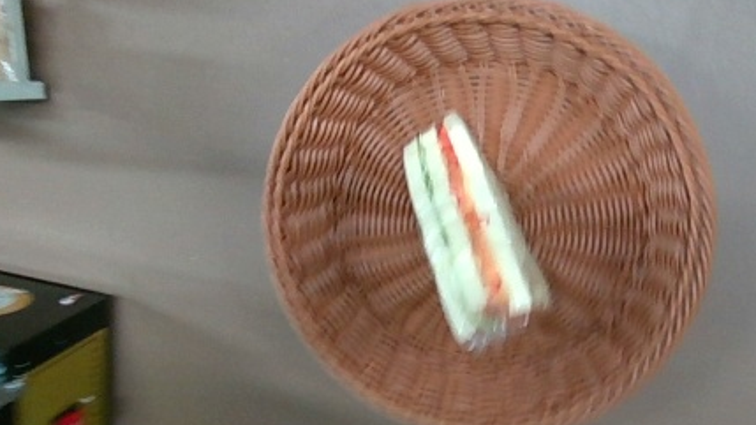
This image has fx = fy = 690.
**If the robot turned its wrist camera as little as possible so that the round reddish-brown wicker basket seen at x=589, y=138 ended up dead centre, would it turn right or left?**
Right.

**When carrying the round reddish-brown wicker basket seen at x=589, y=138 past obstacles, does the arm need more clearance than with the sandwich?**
Yes.

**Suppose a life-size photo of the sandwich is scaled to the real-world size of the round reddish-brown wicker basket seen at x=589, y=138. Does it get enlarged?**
Yes.

